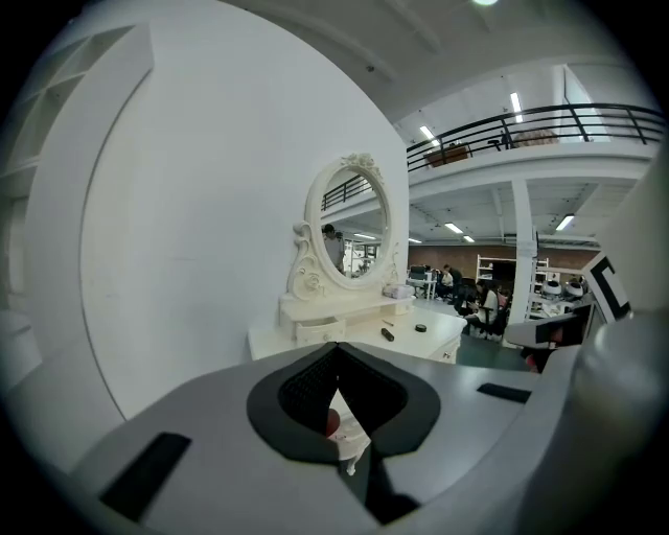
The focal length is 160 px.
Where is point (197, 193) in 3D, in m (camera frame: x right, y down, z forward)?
(-0.460, -0.241, 0.394)

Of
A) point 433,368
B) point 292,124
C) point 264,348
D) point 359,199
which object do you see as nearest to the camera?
point 433,368

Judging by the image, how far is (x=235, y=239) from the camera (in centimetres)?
49.0

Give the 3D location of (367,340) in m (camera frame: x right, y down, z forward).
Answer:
(0.110, 0.263, 0.530)

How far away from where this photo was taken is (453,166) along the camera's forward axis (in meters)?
2.054

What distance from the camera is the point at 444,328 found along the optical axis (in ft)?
2.036

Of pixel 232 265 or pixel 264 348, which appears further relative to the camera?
pixel 232 265

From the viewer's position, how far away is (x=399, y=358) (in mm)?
80

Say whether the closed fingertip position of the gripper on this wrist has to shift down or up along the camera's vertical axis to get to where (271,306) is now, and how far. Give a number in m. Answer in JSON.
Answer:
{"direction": "down", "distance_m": 0.101}

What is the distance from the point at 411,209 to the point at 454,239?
2.912 metres

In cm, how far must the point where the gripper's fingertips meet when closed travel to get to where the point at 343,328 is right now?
43.3

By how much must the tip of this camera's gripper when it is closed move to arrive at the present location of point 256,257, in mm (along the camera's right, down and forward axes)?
(-297, -86, 427)

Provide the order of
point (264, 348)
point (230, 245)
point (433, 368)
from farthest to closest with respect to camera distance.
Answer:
point (230, 245) > point (264, 348) > point (433, 368)

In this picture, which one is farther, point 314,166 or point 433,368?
point 314,166

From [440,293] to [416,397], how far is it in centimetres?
687.2

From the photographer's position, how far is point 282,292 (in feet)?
1.965

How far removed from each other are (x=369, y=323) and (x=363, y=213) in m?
0.593

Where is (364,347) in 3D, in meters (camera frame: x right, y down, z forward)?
(0.018, 0.053, 0.097)

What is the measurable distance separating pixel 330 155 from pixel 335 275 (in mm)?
575

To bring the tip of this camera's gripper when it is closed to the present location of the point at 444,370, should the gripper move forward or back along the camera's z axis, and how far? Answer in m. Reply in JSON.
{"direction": "back", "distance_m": 0.047}

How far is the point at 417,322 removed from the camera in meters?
0.700

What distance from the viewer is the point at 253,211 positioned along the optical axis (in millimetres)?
514

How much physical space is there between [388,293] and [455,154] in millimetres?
3318

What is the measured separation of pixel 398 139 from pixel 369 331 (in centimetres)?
138.3

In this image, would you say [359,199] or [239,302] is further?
[359,199]

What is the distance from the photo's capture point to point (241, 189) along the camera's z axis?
48.0cm

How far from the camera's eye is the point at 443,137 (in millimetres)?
2253
